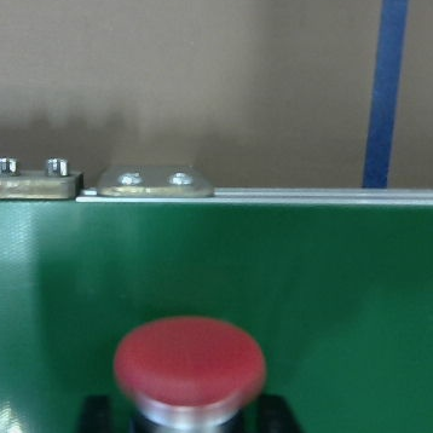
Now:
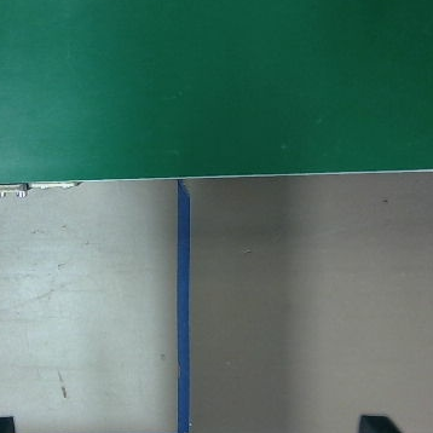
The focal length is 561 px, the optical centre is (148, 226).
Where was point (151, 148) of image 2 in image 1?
out of view
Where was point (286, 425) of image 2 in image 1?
out of view
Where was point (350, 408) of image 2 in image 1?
out of view
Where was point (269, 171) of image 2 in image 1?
out of view
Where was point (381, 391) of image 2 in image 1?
out of view
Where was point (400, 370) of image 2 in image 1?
out of view
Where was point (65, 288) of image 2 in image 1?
out of view
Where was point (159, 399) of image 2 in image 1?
out of view
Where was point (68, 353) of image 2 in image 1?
out of view
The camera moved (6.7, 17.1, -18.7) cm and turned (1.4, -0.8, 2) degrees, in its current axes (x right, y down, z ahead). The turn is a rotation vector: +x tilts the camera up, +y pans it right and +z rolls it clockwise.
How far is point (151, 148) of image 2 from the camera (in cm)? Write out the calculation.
Same point in image 1: out of view, so can't triangulate
Depth by eye: about 37.2 cm
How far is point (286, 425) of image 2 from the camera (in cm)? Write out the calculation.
Same point in image 1: out of view, so can't triangulate
Depth by eye: about 48.3 cm
